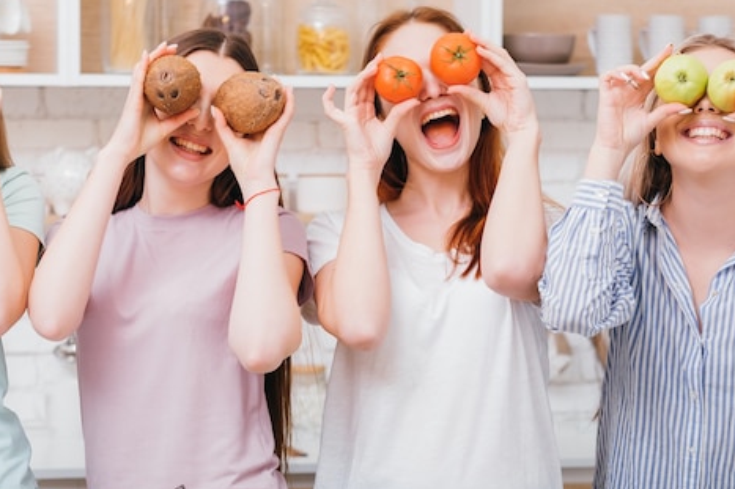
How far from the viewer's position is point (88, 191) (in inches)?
82.7

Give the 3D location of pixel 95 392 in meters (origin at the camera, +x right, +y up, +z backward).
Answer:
(-0.42, -0.23, -2.09)

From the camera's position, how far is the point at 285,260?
2.17 metres

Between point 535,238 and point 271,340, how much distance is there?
0.46 meters

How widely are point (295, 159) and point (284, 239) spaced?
5.17ft

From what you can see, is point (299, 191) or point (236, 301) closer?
point (236, 301)

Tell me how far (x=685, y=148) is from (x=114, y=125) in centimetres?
196

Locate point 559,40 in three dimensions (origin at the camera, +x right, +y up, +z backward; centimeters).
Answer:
(50, 53, -354)

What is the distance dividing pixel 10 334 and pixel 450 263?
185 cm

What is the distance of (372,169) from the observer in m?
2.22

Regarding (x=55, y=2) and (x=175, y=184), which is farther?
(x=55, y=2)

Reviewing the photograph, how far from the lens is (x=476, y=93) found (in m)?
2.27

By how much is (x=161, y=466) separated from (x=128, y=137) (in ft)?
1.70

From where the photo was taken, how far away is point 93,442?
6.85ft

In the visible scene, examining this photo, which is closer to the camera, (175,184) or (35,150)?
(175,184)

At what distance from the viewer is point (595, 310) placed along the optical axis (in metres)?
2.11

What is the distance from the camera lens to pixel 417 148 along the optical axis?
7.41ft

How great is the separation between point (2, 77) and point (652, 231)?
1.82 metres

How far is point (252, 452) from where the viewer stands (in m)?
2.08

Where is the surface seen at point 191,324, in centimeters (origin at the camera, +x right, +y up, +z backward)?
(-27, -12, -207)

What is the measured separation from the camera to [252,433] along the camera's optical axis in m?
2.10
